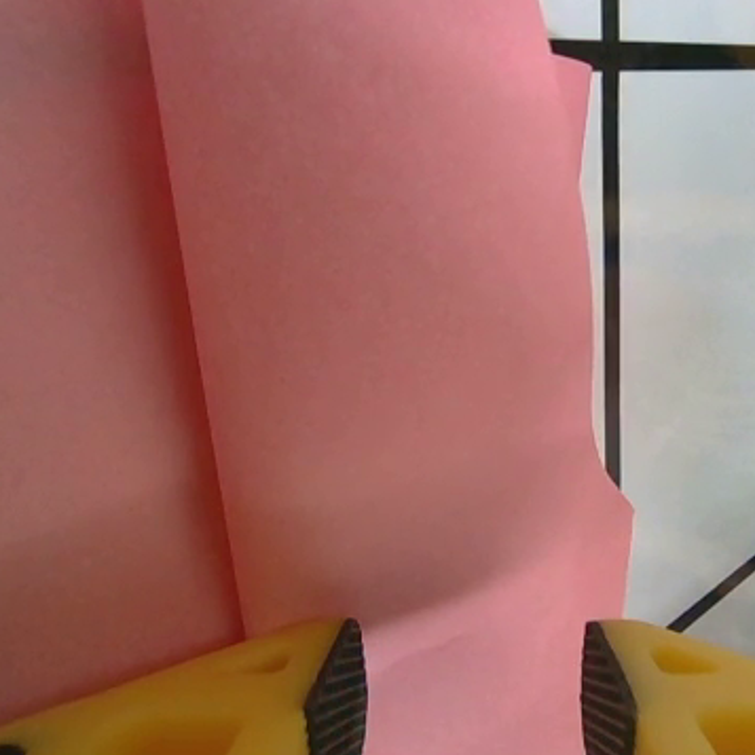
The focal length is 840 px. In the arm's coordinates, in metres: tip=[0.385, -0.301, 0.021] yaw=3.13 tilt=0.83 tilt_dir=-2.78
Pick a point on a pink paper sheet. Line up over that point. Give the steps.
Pink paper sheet: at (443, 379)
Where the gripper would land: (426, 632)
Offset right in the image ≈ 0.001 m
Offset up in the image ≈ 0.031 m
Image right, in the arm's axes = (cos(yaw), sin(yaw)) = (cos(3.13), sin(3.13)) = (-1.000, 0.012)
Image up, in the arm's axes = (-sin(yaw), cos(yaw)) = (-0.012, -1.000)
Move = offset right × image right + offset up × image up = 0.001 × (-1.000, 0.012) + 0.031 × (-0.012, -1.000) = (-0.001, -0.031) m
Target = tip + move = (0.385, -0.301) + (-0.001, -0.031) = (0.384, -0.332) m
Length of the move = √((-0.001)² + (-0.031)²) = 0.031 m
Lined up to begin with (within 0.02 m)? 0.031 ≥ 0.02, so no
